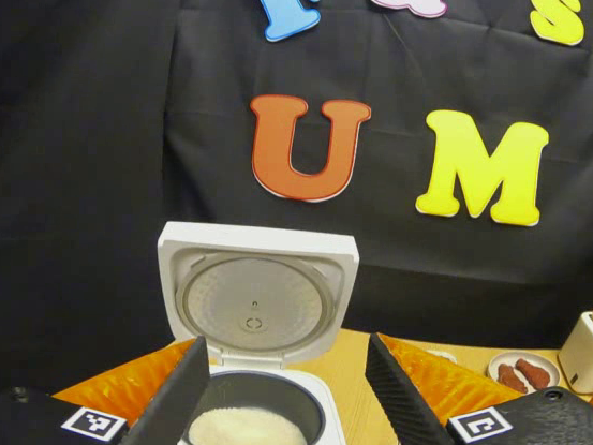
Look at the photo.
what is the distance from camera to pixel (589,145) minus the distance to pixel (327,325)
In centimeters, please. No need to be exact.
21 cm.

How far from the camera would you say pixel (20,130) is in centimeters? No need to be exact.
55 cm.

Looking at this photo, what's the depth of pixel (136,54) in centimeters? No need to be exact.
73 cm.

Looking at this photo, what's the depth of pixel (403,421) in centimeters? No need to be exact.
10 cm.

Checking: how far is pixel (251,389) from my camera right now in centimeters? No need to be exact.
44 cm.

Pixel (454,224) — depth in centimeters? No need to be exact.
78 cm.

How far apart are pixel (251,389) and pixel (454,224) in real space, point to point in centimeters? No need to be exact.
62 cm.

